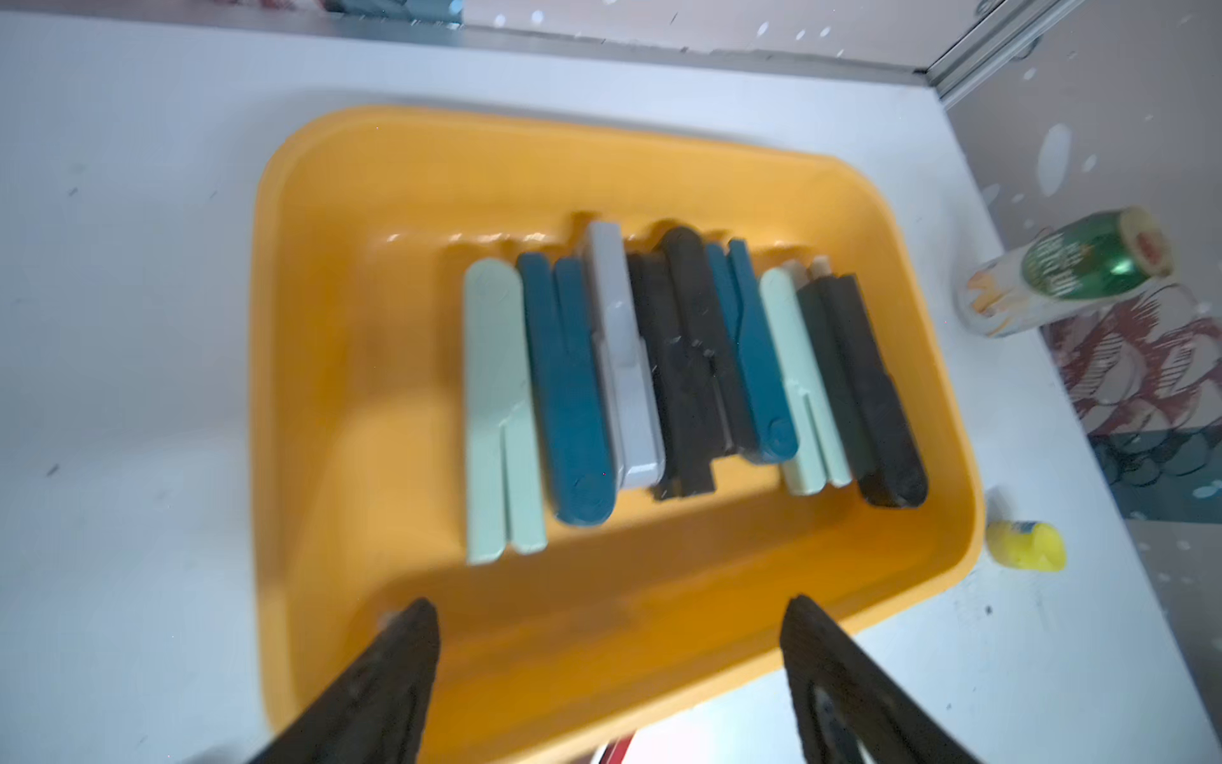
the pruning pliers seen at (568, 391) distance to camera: 22 cm.
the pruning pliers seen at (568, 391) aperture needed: 3 cm.
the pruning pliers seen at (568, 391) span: 13 cm.
